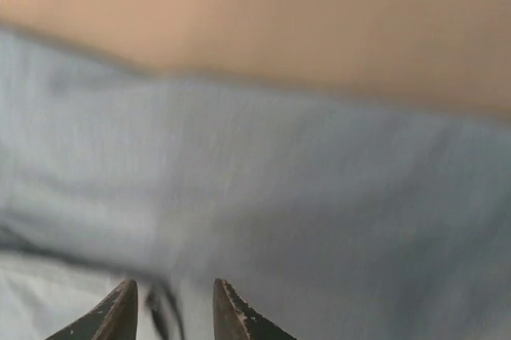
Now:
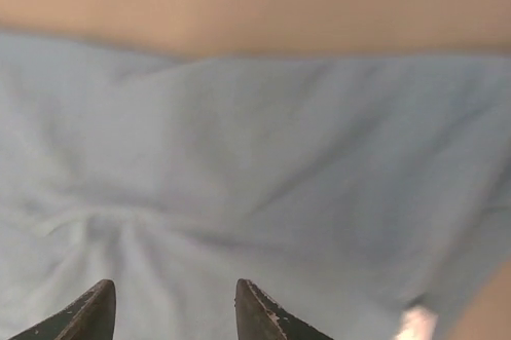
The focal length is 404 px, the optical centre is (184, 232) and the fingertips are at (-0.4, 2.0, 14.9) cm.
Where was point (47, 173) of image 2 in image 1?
out of view
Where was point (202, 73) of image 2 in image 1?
[164, 93]
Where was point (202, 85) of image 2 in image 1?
[162, 108]
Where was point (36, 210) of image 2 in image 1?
out of view
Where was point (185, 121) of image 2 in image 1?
[138, 151]
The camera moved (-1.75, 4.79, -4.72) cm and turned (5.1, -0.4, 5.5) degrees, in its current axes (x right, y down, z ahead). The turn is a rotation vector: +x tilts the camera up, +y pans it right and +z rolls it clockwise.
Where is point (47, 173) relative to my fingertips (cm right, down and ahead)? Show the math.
Same point in image 1: out of view, so can't triangulate
Estimated depth ≈ 26.9 cm
Right of the camera = (x - centre x) · depth / focal length = (47 - 184) · 26.9 / 404 = -9.1 cm
Down from the camera = (y - centre y) · depth / focal length = (173 - 232) · 26.9 / 404 = -3.9 cm
Offset = (right, down, depth) - fingertips = (-9.1, -3.9, 26.9) - (-0.4, 2.0, 14.9) = (-8.7, -5.9, 12.0) cm
Between the fingers? no
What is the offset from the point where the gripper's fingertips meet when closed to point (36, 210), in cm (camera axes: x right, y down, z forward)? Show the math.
Same point in image 1: out of view, so can't triangulate
Estimated depth ≈ 27.9 cm
Right of the camera = (x - centre x) · depth / focal length = (36 - 184) · 27.9 / 404 = -10.2 cm
Down from the camera = (y - centre y) · depth / focal length = (210 - 232) · 27.9 / 404 = -1.5 cm
Offset = (right, down, depth) - fingertips = (-10.2, -1.5, 27.9) - (-0.4, 2.0, 14.9) = (-9.8, -3.5, 13.0) cm
Between the fingers? no
